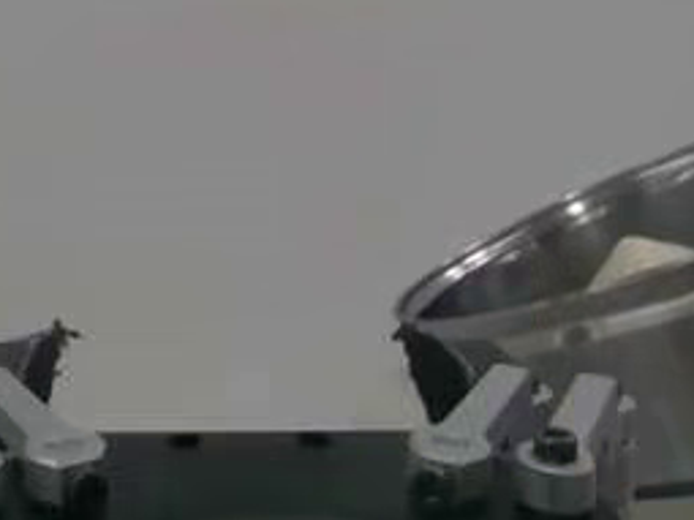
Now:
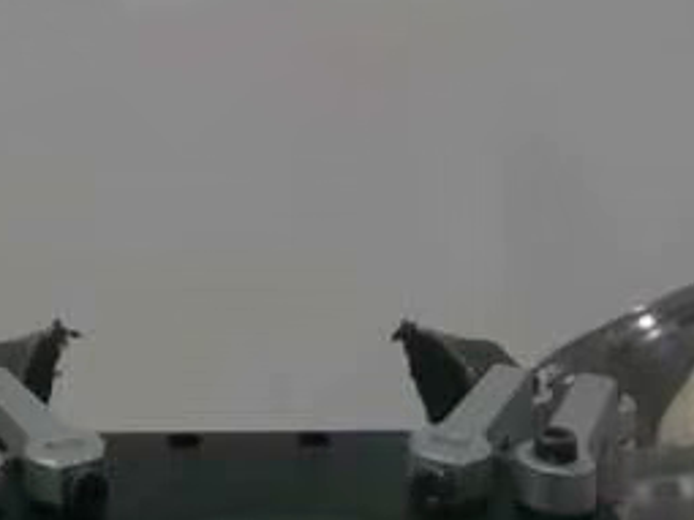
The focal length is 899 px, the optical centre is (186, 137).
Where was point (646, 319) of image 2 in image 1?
[576, 207]
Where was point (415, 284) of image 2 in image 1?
[364, 182]
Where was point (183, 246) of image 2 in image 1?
[142, 147]
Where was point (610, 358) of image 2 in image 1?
[542, 240]
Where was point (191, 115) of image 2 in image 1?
[149, 20]
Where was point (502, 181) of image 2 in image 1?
[448, 83]
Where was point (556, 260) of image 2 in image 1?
[498, 158]
